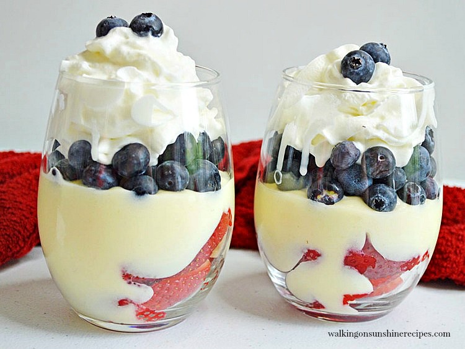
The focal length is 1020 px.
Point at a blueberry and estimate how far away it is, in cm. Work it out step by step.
Pixel: (141, 185)
Edge pixels: (121, 183), (157, 187)
Apparent size = √((157 - 121)² + (187 - 183)²) = 36 px
Real size ≈ 1.7 cm
Distance = focal length · real size / apparent size = 1020 · 1.7 / 36 = 48.2 cm
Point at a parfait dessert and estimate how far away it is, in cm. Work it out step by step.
Pixel: (134, 179)
Edge pixels: (134, 330), (139, 15)
Apparent size = √((139 - 134)² + (330 - 15)²) = 315 px
Real size ≈ 15.2 cm
Distance = focal length · real size / apparent size = 1020 · 15.2 / 315 = 49.2 cm
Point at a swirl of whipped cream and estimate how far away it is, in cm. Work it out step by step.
Pixel: (132, 95)
Edge pixels: (59, 93), (212, 97)
Apparent size = √((212 - 59)² + (97 - 93)²) = 153 px
Real size ≈ 7.4 cm
Distance = focal length · real size / apparent size = 1020 · 7.4 / 153 = 49.3 cm
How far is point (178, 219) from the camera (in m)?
0.49
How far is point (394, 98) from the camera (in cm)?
51.4
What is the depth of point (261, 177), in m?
0.55
